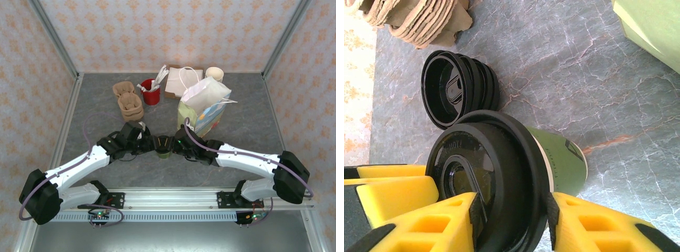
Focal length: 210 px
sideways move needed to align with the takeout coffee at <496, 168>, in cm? Left 0.8 cm
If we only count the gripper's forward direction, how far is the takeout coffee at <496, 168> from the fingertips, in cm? 0.7 cm
